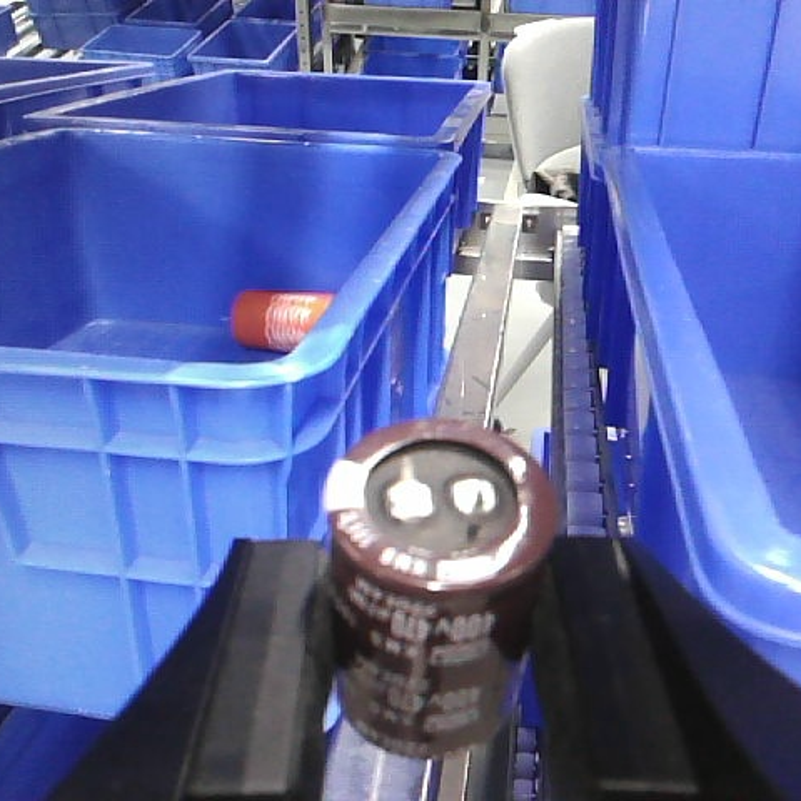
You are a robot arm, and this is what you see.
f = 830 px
To make the dark brown cylindrical capacitor as far from the camera as the red cylinder @ <279, 312>, which way would the dark brown cylindrical capacitor need to move, away from the camera or toward the camera?
A: away from the camera
B: toward the camera
Answer: A
After swapping the red cylinder @ <279, 312> with the dark brown cylindrical capacitor, is the dark brown cylindrical capacitor on the right or left side of the red cylinder @ <279, 312>, as seen by the camera?
A: left
B: right
Answer: A
Starting at the dark brown cylindrical capacitor and applying the offset to the red cylinder @ <279, 312> twice, on which side of the red cylinder @ <279, 312> do you land, left or right?
A: left
B: right
Answer: A
